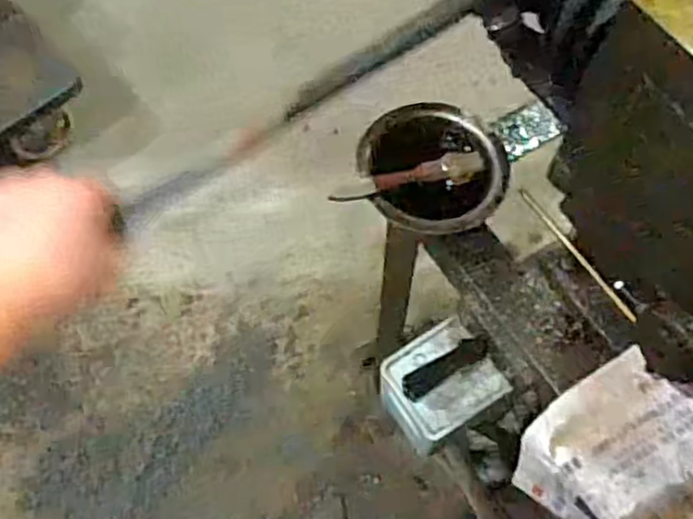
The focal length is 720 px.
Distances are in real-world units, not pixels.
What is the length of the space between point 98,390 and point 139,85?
749 millimetres

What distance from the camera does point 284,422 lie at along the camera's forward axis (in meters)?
1.335

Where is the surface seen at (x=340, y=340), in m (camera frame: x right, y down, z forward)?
(-0.013, 0.165, 1.459)

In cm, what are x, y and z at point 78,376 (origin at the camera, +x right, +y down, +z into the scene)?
(-51.5, 22.6, 139.5)

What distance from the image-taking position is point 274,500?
1.278 meters

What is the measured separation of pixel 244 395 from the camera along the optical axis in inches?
53.39

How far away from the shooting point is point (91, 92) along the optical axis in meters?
1.698

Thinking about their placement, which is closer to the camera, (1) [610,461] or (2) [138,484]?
(1) [610,461]

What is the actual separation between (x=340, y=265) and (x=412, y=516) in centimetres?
51.6

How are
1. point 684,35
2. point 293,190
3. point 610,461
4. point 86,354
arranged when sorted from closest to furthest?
point 684,35 → point 610,461 → point 86,354 → point 293,190

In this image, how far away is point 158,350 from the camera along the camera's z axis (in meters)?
1.392

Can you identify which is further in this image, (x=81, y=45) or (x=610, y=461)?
(x=81, y=45)

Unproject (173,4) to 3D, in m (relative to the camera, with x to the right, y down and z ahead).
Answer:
(-0.408, -0.605, 1.709)

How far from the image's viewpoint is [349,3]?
75.92 inches

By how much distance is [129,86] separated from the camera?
1.717 metres

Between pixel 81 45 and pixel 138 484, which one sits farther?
pixel 81 45

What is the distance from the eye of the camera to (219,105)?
1821mm

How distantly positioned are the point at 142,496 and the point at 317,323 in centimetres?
44.0

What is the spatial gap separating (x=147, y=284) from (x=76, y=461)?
1.162 feet

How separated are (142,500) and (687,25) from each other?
46.62 inches

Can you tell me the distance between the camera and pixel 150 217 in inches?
61.93

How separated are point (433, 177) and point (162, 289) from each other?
921 mm

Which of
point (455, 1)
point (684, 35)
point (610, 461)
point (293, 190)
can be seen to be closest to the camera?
point (684, 35)
